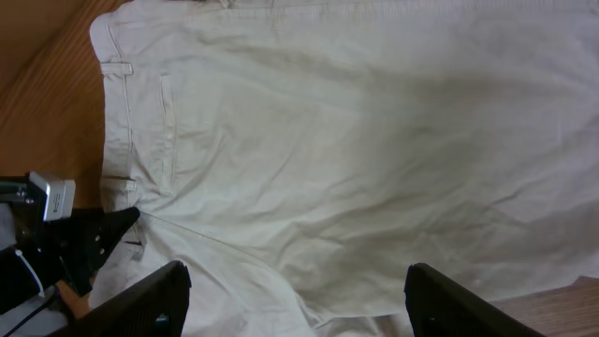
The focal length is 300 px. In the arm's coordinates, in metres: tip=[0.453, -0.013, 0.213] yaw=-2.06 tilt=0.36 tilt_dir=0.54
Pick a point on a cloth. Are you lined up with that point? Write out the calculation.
Cloth: at (352, 139)
Going straight down, the gripper lands at: (366, 150)
Error right in the picture ≈ -0.013 m
Error up in the picture ≈ 0.010 m
Picture right, in the arm's axes = (cos(yaw), sin(yaw)) = (cos(-2.06), sin(-2.06)) = (-0.470, -0.883)
Picture up, in the arm's axes = (-sin(yaw), cos(yaw)) = (0.883, -0.470)
Move = error right · picture right + error up · picture up = -0.013 · (-0.470, -0.883) + 0.010 · (0.883, -0.470) = (0.015, 0.007) m
New position = tip + move = (0.453, -0.013) + (0.015, 0.007) = (0.468, -0.006) m
Length of the move = √(0.015² + 0.007²) = 0.017 m
Lined up (within 0.02 m)? 0.017 < 0.02, so yes
